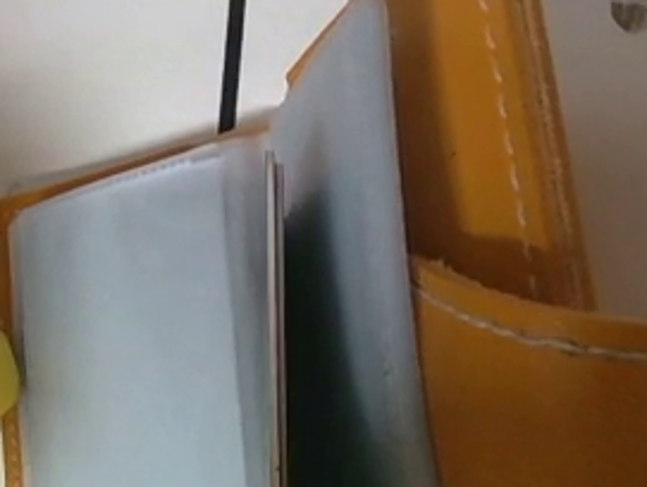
### How far back from the lens is point <502, 280>?
Options: 0.05 m | 0.08 m
0.08 m

### What's the distance from my viewpoint to point <63, 280>?
Options: 0.17 m | 0.08 m | 0.06 m | 0.12 m
0.17 m

### Of point <311, 108> and point <108, 91>, which lies nearer to the camera?
Options: point <108, 91> | point <311, 108>
point <311, 108>

### Would you say point <636, 244> or point <349, 375> is farther from the camera?
Options: point <349, 375> | point <636, 244>
point <636, 244>

### Say the depth of point <356, 139>.
Options: 0.03 m | 0.09 m | 0.06 m | 0.05 m
0.09 m

### Quick check: how far is point <356, 139> from point <502, 280>?
Options: 0.05 m | 0.02 m | 0.03 m
0.02 m

### Quick check: how far is point <108, 91> from point <349, 375>?
Options: 0.11 m | 0.15 m | 0.08 m | 0.05 m
0.11 m

